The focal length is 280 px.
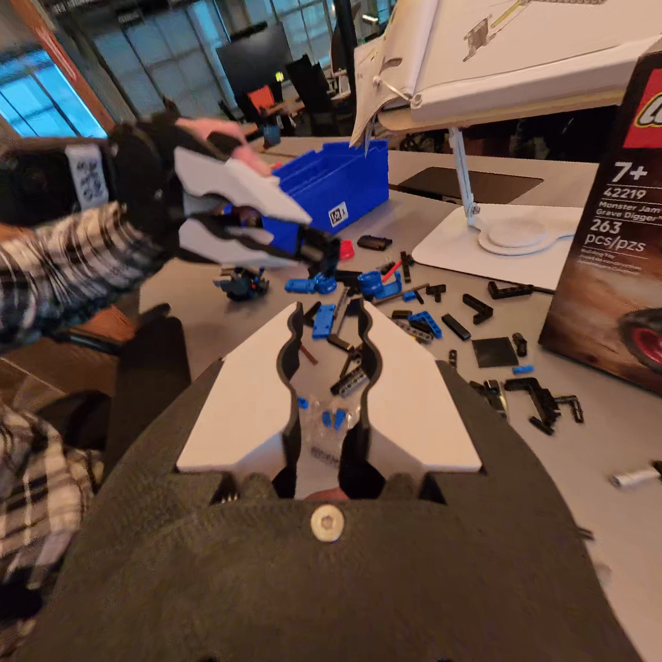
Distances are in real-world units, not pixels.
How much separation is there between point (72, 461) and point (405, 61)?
54.5 cm

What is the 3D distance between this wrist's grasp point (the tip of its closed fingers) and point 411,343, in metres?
0.06

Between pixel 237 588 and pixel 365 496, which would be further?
pixel 365 496

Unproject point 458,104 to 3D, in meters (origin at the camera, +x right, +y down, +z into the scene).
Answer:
(0.119, -0.213, 0.261)

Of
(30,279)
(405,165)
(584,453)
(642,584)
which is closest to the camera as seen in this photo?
(642,584)

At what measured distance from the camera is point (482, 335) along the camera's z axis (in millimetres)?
277

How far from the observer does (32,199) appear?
160 mm

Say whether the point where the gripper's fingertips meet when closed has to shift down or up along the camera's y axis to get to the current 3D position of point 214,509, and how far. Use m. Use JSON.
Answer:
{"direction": "down", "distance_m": 0.048}

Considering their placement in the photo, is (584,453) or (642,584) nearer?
(642,584)

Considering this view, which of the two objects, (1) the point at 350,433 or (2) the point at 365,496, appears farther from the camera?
(1) the point at 350,433

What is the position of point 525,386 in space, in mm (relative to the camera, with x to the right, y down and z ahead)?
(157, 45, 224)

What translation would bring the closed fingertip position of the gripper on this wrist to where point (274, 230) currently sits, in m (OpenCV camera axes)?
(-0.091, -0.149, 0.297)

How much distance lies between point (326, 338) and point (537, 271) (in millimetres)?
250

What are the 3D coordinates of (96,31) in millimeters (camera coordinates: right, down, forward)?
(-3852, -4922, 4560)

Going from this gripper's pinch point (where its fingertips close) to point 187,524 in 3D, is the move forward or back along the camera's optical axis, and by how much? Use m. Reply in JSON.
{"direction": "back", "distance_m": 0.104}

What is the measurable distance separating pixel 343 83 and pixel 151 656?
12.058 feet

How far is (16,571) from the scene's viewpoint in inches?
7.89

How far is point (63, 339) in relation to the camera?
503mm

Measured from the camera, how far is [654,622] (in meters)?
0.13

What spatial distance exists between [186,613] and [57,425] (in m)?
0.65

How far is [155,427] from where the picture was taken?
7.0 cm

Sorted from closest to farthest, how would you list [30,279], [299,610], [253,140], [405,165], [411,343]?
[299,610] < [411,343] < [30,279] < [405,165] < [253,140]

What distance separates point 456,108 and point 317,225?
0.900 ft

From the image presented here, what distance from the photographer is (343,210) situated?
51.5 cm

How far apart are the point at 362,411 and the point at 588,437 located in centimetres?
21.3

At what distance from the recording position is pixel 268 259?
20.1cm

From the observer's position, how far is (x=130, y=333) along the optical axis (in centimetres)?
76.8
